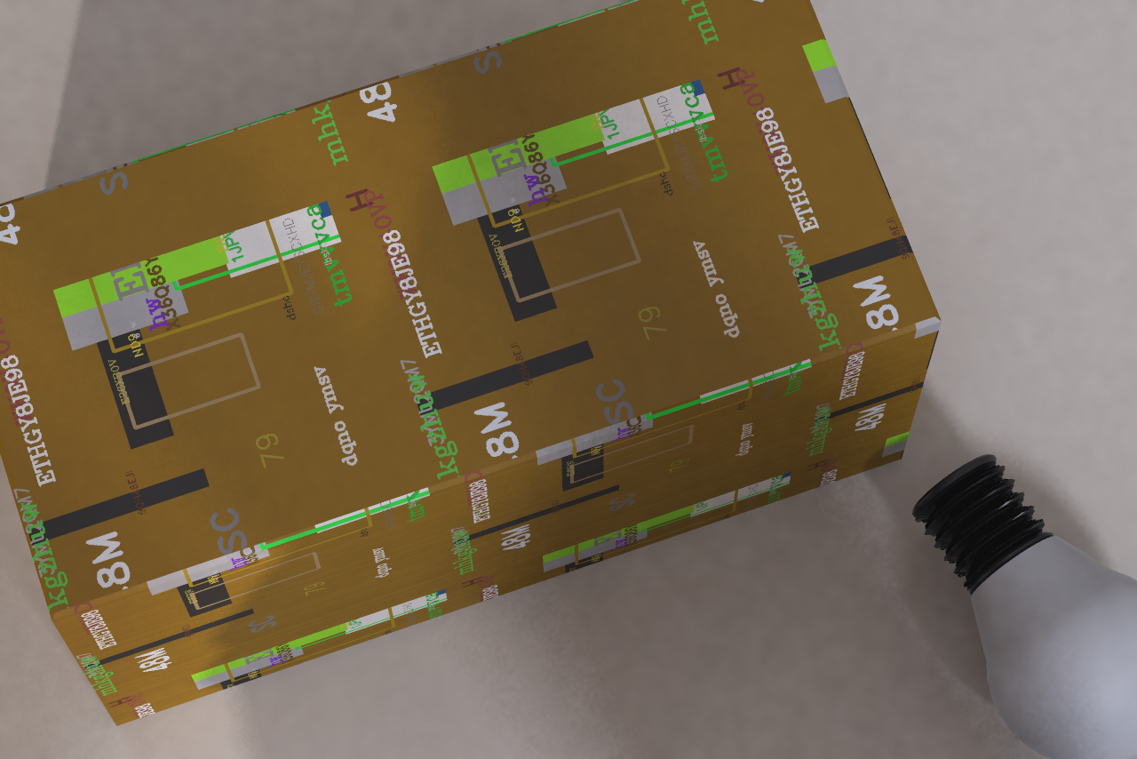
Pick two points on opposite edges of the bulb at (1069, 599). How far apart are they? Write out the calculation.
Actual size ≈ 2.5 cm
Edges: (980, 638), (1126, 575)
Apparent size = √((1126 - 980)² + (638 - 575)²) = 159 px
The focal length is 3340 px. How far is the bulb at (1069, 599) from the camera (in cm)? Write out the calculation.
Distance = focal length · actual size / apparent size = 3340 · 2.5 / 159 = 52.5 cm
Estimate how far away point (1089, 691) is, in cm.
51.3
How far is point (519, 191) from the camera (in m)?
0.50
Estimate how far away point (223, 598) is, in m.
0.50
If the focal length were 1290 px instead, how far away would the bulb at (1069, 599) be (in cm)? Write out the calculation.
Distance = focal length · actual size / apparent size = 1290 · 2.5 / 159 = 20.3 cm
